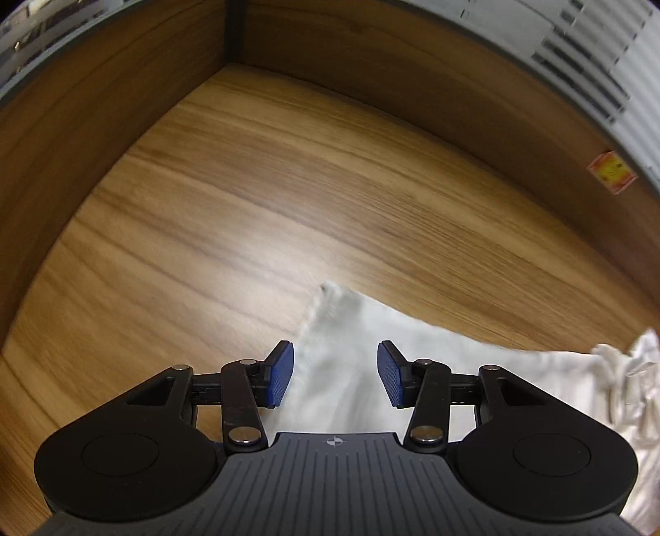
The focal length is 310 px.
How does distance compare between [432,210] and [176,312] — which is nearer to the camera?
[176,312]

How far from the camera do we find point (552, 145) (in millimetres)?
241

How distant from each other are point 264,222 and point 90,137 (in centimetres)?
18.2

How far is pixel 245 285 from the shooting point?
0.198 metres

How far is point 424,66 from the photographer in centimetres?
23.6

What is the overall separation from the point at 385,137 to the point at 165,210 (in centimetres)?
21.4

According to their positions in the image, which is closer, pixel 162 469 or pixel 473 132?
pixel 162 469

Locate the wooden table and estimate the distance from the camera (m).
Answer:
(247,197), 0.224 m

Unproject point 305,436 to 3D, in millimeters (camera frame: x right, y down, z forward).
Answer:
(-7, 36, 61)

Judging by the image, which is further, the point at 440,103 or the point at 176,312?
the point at 440,103

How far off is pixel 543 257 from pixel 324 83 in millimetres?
300

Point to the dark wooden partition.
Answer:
[103, 81]

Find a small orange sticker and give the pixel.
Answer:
(612,171)

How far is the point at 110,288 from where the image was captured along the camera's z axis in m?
0.174

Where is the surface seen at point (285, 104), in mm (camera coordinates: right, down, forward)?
(-52, -173, 275)

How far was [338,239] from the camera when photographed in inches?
8.91

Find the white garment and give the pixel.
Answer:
[371, 349]

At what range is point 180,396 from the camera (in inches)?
2.89

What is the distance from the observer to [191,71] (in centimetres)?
24.6

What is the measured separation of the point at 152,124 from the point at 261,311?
8.74 inches

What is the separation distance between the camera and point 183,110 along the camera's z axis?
247mm
